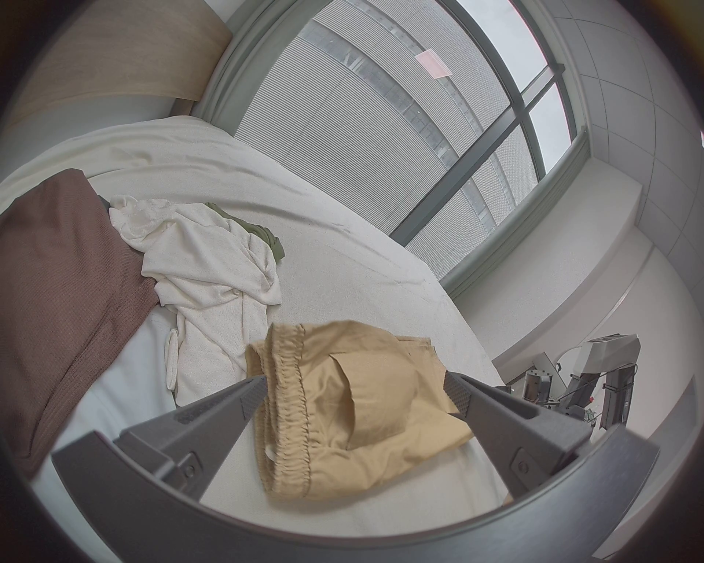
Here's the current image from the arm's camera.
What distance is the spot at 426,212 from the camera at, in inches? Looks like 52.5 inches.
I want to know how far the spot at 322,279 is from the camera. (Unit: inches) I'd estimate 15.6 inches.
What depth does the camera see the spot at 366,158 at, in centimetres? The depth is 107.9 centimetres.
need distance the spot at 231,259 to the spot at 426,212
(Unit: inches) Around 56.1 inches, point to point.
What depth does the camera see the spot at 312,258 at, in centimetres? I'd say 42.7 centimetres.
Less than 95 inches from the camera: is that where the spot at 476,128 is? Yes
